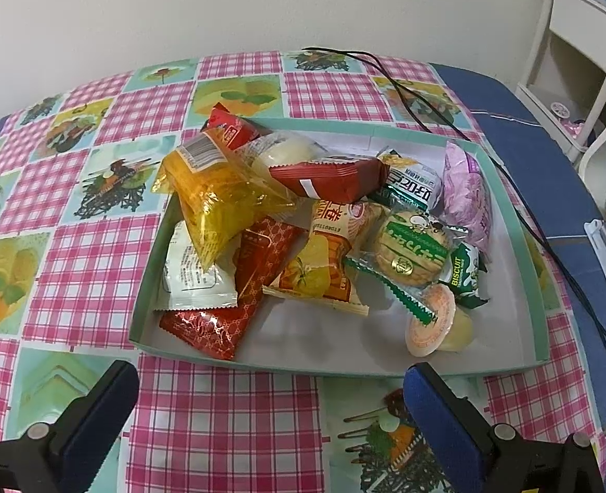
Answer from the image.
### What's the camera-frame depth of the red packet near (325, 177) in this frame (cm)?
roughly 20.1cm

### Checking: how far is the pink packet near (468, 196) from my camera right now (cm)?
roughly 22.3cm

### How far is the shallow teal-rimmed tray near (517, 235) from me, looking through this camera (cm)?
roughly 23.5cm

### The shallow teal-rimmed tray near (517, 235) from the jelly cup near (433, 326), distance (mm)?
roughly 136mm

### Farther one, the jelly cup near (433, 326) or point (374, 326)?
point (374, 326)

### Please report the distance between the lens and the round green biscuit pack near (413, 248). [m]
roughly 0.196m

